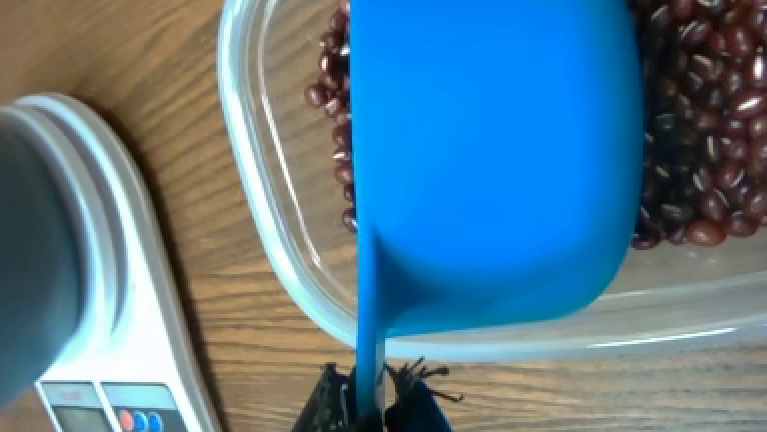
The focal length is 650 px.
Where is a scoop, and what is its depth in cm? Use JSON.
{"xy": [496, 59], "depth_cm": 10.4}
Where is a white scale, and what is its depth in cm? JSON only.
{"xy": [122, 387], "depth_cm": 34.6}
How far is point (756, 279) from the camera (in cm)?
12.1
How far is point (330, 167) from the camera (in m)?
0.20
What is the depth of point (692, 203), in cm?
14.7
